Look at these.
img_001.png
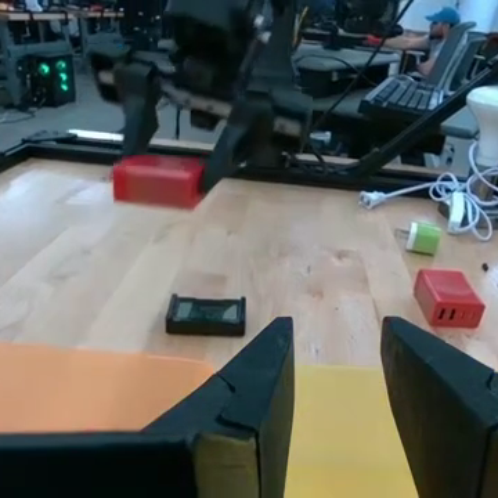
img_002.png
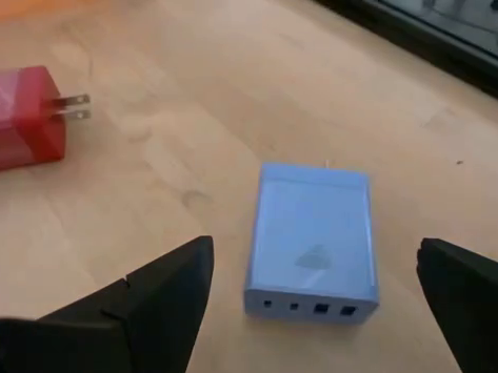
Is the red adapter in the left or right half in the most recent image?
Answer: left
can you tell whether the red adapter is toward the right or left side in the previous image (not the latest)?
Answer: right
